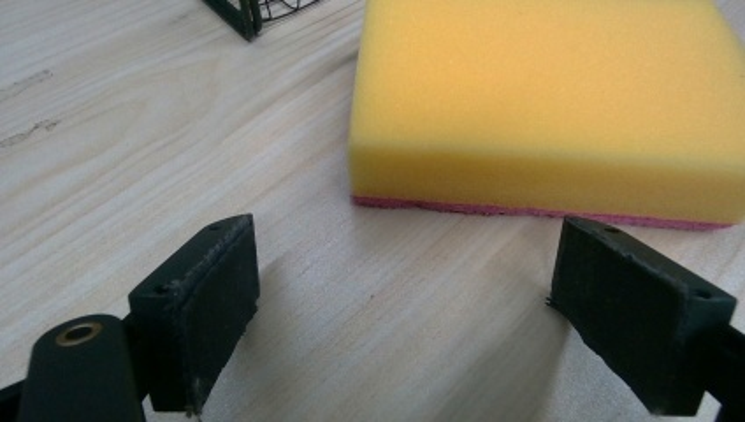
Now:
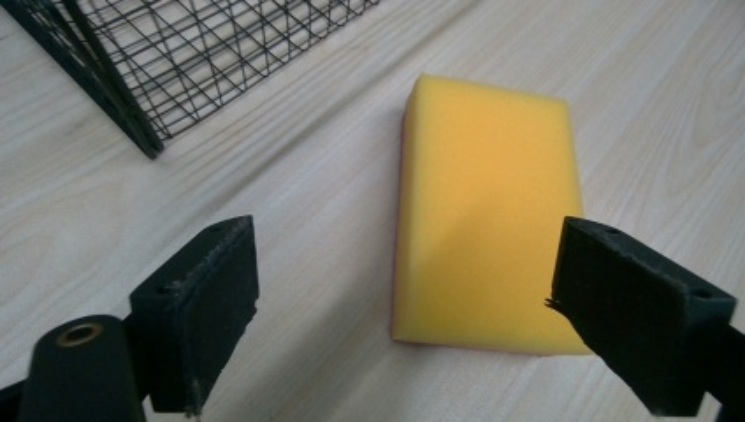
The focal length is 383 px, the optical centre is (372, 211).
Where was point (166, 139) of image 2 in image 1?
[265, 26]
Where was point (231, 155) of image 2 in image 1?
[329, 39]
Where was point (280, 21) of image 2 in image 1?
out of view
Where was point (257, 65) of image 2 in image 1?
out of view
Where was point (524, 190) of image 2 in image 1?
[708, 29]
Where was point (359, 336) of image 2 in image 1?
[483, 216]
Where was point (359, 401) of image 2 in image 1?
[487, 291]
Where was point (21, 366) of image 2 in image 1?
[100, 215]
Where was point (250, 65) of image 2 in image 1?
out of view
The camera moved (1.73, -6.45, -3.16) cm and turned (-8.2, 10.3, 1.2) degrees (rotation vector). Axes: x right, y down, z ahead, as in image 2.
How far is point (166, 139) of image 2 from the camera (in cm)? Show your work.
In image 1: (265, 26)
Lens distortion: small
With the camera's turn undone = (265, 26) rotated by (8.2, -10.3, -1.2) degrees = (167, -62)
Shift in y = -62 - 139 = -201 px
Pixels from centre = -62 - 211 = -273 px
Depth = (focal length × move down - pixels from centre × move ahead) / shift = (383 × (-6.45) - (-273) × (-3.16)) / (-201) = (-2470.35 - 862.68) / (-201) = -3333.03 / (-201) = 16.6 cm
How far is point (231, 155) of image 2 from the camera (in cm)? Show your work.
In image 1: (329, 39)
Lens distortion: small
With the camera's turn undone = (329, 39) rotated by (8.2, -10.3, -1.2) degrees = (246, -39)
Shift in y = -39 - 155 = -194 px
Pixels from centre = -39 - 211 = -250 px
Depth = (focal length × move down - pixels from centre × move ahead) / shift = (383 × (-6.45) - (-250) × (-3.16)) / (-194) = (-2470.35 - 790) / (-194) = -3260.35 / (-194) = 16.8 cm
